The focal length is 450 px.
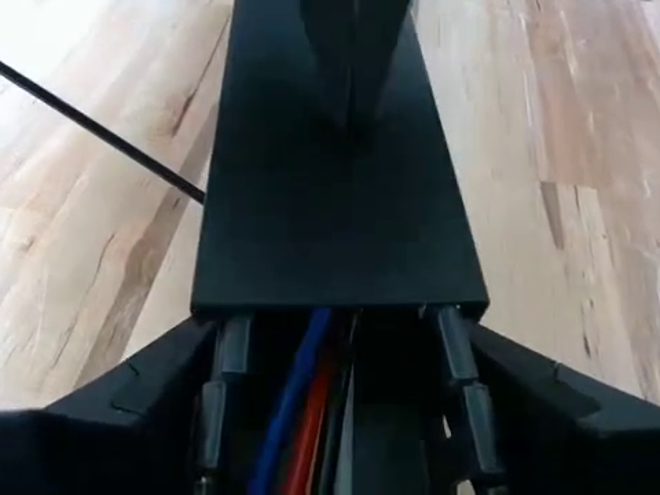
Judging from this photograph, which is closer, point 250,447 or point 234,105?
point 250,447

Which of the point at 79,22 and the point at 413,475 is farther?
the point at 79,22

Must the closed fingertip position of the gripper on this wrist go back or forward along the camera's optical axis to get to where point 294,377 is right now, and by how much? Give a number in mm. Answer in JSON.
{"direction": "back", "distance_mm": 25}

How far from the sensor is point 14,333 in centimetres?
12.4

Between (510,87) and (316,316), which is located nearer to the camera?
(316,316)

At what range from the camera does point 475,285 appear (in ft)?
0.280

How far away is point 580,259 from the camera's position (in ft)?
0.463

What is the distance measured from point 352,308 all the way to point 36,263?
0.116 metres

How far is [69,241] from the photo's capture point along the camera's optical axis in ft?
0.472

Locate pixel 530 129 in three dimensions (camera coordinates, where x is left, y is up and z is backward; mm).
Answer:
(-74, 44, -172)

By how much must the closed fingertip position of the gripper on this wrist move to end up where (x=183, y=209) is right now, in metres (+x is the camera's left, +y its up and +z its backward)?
(0.052, 0.034, -0.043)

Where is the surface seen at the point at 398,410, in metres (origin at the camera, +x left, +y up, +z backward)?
(-0.014, -0.034, -0.094)

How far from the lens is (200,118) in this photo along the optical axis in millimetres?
180

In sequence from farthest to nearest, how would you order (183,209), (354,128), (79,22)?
(79,22)
(183,209)
(354,128)

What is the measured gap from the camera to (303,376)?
0.085 m

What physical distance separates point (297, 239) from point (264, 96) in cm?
4.3

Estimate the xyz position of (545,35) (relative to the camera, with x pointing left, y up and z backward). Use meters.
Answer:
(-0.095, 0.094, -0.206)

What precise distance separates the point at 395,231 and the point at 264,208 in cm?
2.7

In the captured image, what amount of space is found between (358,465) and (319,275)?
1.55 inches

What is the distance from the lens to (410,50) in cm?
12.2

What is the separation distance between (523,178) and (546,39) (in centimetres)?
8.6

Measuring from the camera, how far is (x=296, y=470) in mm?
84

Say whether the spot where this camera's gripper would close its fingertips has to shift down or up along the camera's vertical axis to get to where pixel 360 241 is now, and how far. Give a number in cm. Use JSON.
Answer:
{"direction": "up", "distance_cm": 2.1}

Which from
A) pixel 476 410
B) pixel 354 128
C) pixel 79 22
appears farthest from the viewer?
pixel 79 22

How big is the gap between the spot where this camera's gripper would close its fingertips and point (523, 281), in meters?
0.063

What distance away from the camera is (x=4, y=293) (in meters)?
0.132

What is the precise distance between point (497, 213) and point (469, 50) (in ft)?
0.291
